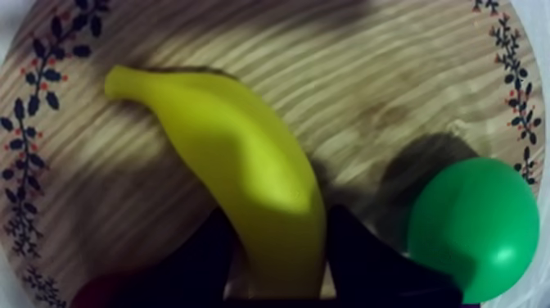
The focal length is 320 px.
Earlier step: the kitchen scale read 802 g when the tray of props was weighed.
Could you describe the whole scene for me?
The camera looks down on a surface with a wood-grain pattern, decorated near its edges with dark leafy sprigs and small red berries. A smooth yellow banana lies across the middle, with its lower end near the dark gripper fingers, and a shiny green ball-like object sits at the lower right. A bit of something dark red shows at the bottom left.
Please give distance of pixel (129, 228) from pixel (95, 206). [cm]
approximately 1.9 centimeters
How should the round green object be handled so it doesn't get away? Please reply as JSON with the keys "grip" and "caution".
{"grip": "close the fingers gently around opposite sides", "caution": "it is smooth and rounded, so it may roll or slip if pushed off-centre"}
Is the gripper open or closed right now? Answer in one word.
Open
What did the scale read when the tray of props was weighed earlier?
802 g
